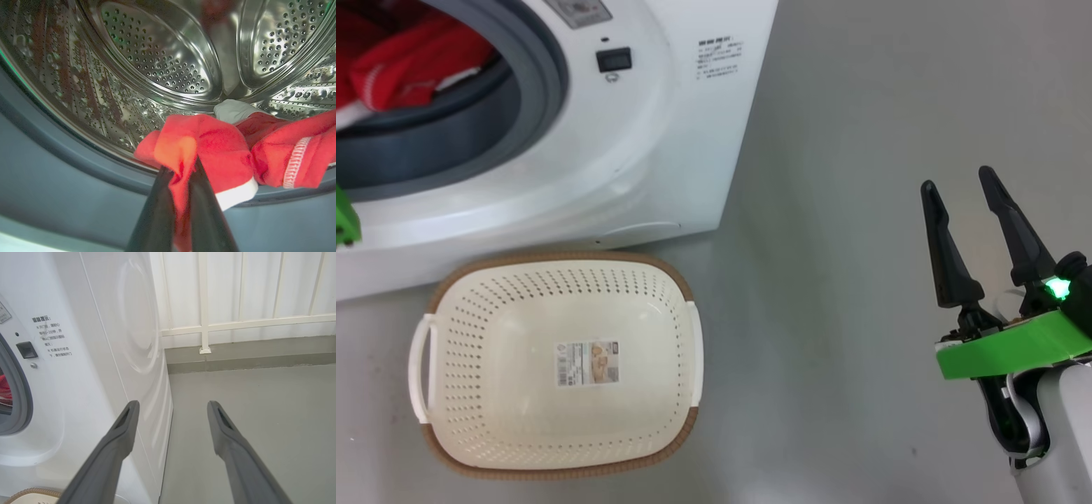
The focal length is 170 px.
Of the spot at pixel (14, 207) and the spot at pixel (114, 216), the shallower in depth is the spot at pixel (14, 207).
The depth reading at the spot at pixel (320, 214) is 0.13 metres.
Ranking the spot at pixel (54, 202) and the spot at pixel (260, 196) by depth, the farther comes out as the spot at pixel (260, 196).
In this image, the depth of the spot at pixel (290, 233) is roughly 0.14 metres.
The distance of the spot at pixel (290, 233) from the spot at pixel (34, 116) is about 0.24 metres.
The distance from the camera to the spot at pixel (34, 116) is 0.14 metres.
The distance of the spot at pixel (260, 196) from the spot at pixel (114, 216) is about 0.15 metres.
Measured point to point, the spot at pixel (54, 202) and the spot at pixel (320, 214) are 0.22 metres apart.
